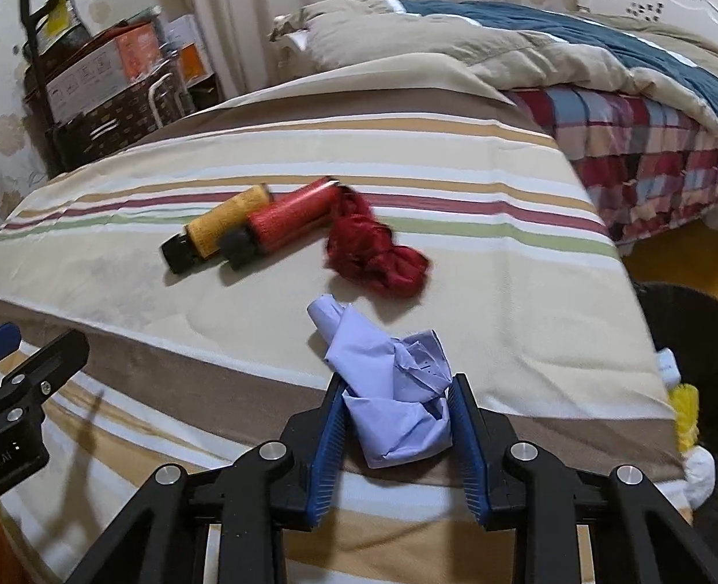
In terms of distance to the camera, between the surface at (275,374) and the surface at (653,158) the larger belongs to the surface at (653,158).
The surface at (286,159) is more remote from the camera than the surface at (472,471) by 0.183 m.
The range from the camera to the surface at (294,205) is 0.181 m.
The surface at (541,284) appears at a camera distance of 0.150 m.
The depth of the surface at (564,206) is 0.185 m.
